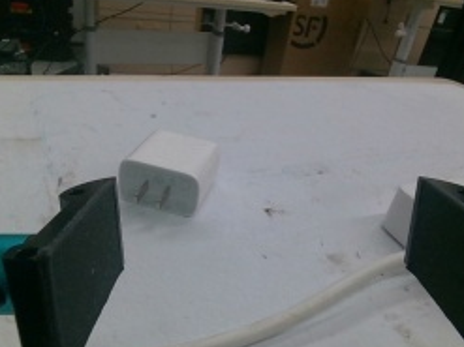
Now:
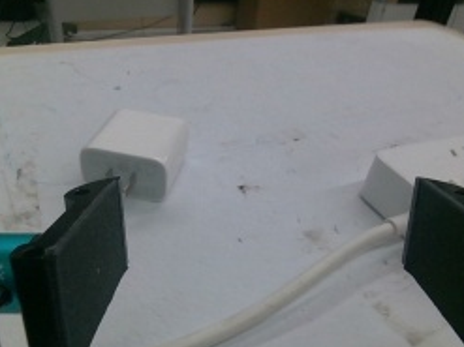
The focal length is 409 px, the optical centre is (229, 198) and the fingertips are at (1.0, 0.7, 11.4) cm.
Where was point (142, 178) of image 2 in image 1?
[175, 192]
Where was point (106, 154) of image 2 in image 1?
[143, 167]
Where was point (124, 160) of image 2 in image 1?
[160, 173]
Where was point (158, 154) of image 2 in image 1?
[193, 170]
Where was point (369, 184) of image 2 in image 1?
[390, 216]
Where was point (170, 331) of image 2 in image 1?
[194, 331]
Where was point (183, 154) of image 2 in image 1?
[213, 176]
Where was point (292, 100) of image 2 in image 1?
[317, 137]
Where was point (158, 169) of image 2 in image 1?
[192, 184]
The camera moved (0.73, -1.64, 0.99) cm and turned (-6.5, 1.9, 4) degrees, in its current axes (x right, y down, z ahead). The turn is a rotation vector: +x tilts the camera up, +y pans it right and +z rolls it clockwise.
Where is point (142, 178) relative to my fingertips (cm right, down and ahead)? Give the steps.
Match in image 1: (175, 192)
Lens distortion: small
With the camera's turn undone = (175, 192) rotated by (6.5, -1.9, -4) degrees = (159, 150)
Disparity in y = 150 - 178 = -28 px
Pixels from centre = 150 - 198 = -48 px
Depth = (focal length * move down - pixels from centre * move ahead) / disparity = (409 * (-1.64) - (-48) * 0.99) / (-28) = (-670.76 - (-47.52)) / (-28) = -623.24 / (-28) = 22.3 cm
Right of the camera = (x - centre x) * depth / focal length = (142 - 229) * 22.3 / 409 = -4.7 cm
Down from the camera = (y - centre y) * depth / focal length = (178 - 198) * 22.3 / 409 = -1.1 cm
From the fingertips = (right, down, depth) - fingertips = (-4.7, -1.1, 22.3) - (1.0, 0.7, 11.4) = (-5.7, -1.8, 10.9) cm
Between the fingers? no
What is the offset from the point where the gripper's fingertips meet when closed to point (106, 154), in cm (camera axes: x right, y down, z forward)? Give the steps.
Match in image 1: (143, 167)
Lens distortion: small
With the camera's turn undone = (143, 167) rotated by (6.5, -1.9, -4) degrees = (124, 126)
Disparity in y = 126 - 154 = -28 px
Pixels from centre = 126 - 198 = -72 px
Depth = (focal length * move down - pixels from centre * move ahead) / disparity = (409 * (-1.64) - (-72) * 0.99) / (-28) = (-670.76 - (-71.28)) / (-28) = -599.48 / (-28) = 21.4 cm
Right of the camera = (x - centre x) * depth / focal length = (106 - 229) * 21.4 / 409 = -6.4 cm
Down from the camera = (y - centre y) * depth / focal length = (154 - 198) * 21.4 / 409 = -2.3 cm
From the fingertips = (right, down, depth) - fingertips = (-6.4, -2.3, 21.4) - (1.0, 0.7, 11.4) = (-7.4, -3.0, 10.0) cm
Between the fingers? no
